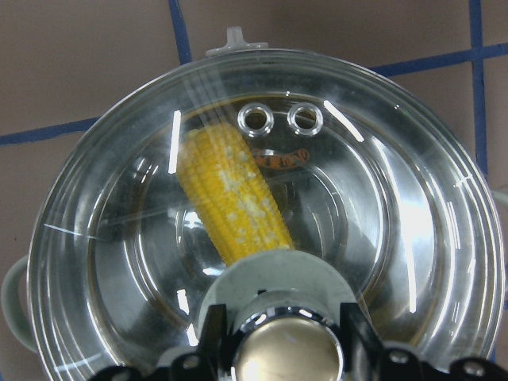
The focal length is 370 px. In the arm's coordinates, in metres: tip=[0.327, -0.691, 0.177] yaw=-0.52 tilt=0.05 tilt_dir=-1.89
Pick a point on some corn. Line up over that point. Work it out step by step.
Corn: pixel (219, 176)
Spot straight below the gripper: (283, 326)
Error right in the picture ≈ -0.033 m
Error up in the picture ≈ 0.058 m
Picture right, in the arm's axes = (cos(yaw), sin(yaw)) = (cos(-0.52), sin(-0.52)) = (0.868, -0.497)
Picture up, in the arm's axes = (-sin(yaw), cos(yaw)) = (0.497, 0.868)
Move = error right · picture right + error up · picture up = -0.033 · (0.868, -0.497) + 0.058 · (0.497, 0.868) = (0.000, 0.067) m
Target = tip + move = (0.327, -0.691) + (0.000, 0.067) = (0.327, -0.624) m
Length of the move = √(0.000² + 0.067²) = 0.067 m
Lined up before the move (within 0.02 m)? 0.067 ≥ 0.02, so no
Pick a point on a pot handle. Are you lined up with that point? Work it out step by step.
Pot handle: pixel (17, 319)
Spot straight below the gripper: (283, 326)
Error right in the picture ≈ -0.148 m
Error up in the picture ≈ -0.020 m
Picture right, in the arm's axes = (cos(yaw), sin(yaw)) = (cos(-0.52), sin(-0.52)) = (0.868, -0.497)
Picture up, in the arm's axes = (-sin(yaw), cos(yaw)) = (0.497, 0.868)
Move = error right · picture right + error up · picture up = -0.148 · (0.868, -0.497) + (-0.020) · (0.497, 0.868) = (-0.138, 0.056) m
Target = tip + move = (0.327, -0.691) + (-0.138, 0.056) = (0.189, -0.635) m
Length of the move = √((-0.138)² + 0.056²) = 0.149 m
Lined up (within 0.02 m)? 0.149 ≥ 0.02, so no
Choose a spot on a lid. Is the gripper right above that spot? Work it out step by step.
Lid: pixel (202, 134)
Spot straight below the gripper: (283, 326)
Error right in the picture ≈ -0.043 m
Error up in the picture ≈ 0.084 m
Picture right, in the arm's axes = (cos(yaw), sin(yaw)) = (cos(-0.52), sin(-0.52)) = (0.868, -0.497)
Picture up, in the arm's axes = (-sin(yaw), cos(yaw)) = (0.497, 0.868)
Move = error right · picture right + error up · picture up = -0.043 · (0.868, -0.497) + 0.084 · (0.497, 0.868) = (0.004, 0.094) m
Target = tip + move = (0.327, -0.691) + (0.004, 0.094) = (0.331, -0.597) m
Length of the move = √(0.004² + 0.094²) = 0.094 m
Lined up (within 0.02 m)? 0.094 ≥ 0.02, so no
